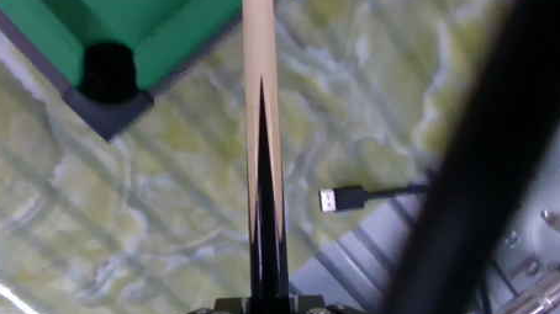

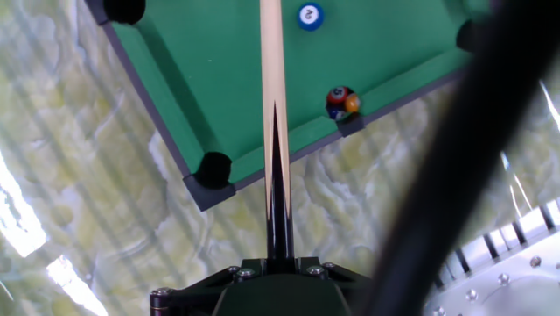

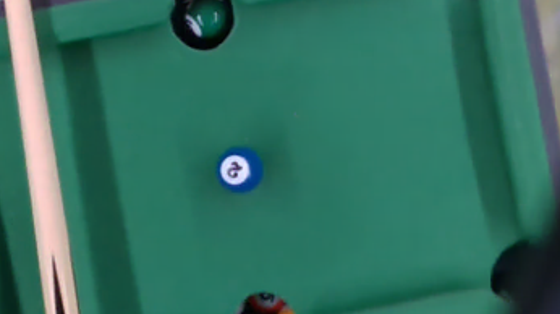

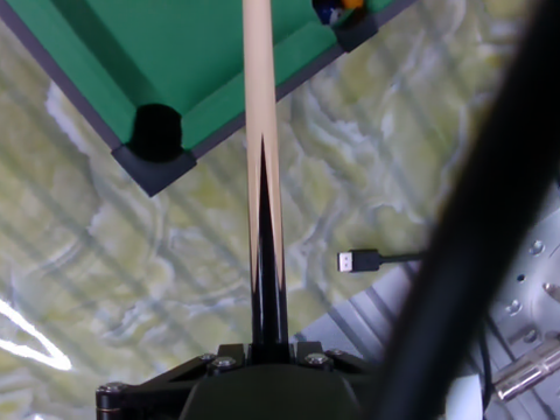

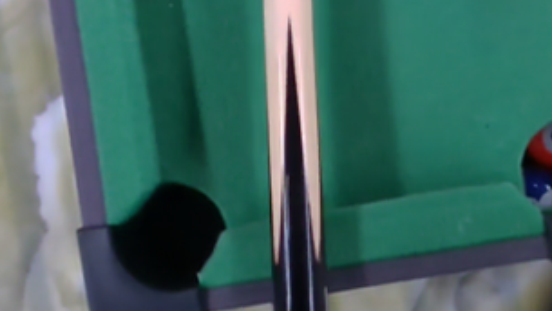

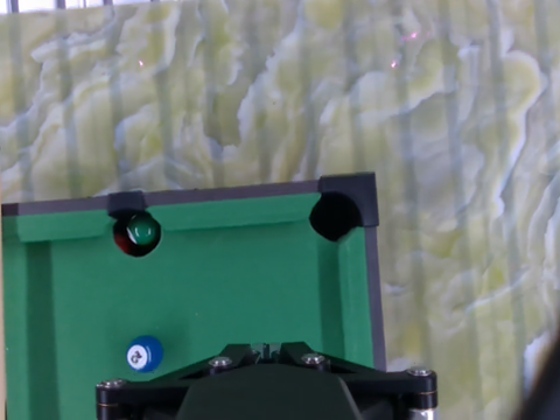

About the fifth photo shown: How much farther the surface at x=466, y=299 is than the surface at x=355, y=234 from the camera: three inches.
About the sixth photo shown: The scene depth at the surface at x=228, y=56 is seventeen inches.
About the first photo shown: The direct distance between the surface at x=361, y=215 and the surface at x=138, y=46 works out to ten inches.
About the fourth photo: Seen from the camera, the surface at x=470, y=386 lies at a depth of seventeen inches.
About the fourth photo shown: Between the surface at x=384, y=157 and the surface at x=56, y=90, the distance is ten inches.
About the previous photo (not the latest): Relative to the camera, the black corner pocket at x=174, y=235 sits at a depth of twelve inches.
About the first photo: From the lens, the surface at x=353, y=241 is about twenty inches away.
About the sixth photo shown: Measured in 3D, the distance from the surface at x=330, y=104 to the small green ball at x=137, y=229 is seven inches.
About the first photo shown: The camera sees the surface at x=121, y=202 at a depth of seventeen inches.
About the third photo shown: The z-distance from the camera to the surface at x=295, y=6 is fifteen inches.
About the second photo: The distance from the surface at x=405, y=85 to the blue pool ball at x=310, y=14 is four inches.
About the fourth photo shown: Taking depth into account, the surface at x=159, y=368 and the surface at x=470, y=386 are eleven inches apart.
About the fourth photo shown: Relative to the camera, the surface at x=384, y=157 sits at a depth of seventeen inches.
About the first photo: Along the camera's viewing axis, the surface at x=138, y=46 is fourteen inches out.
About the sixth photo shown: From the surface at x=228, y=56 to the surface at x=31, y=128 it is seven inches.
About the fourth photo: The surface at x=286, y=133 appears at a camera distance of seventeen inches.
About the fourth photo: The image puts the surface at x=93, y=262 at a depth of seventeen inches.
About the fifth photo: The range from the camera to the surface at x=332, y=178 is twelve inches.
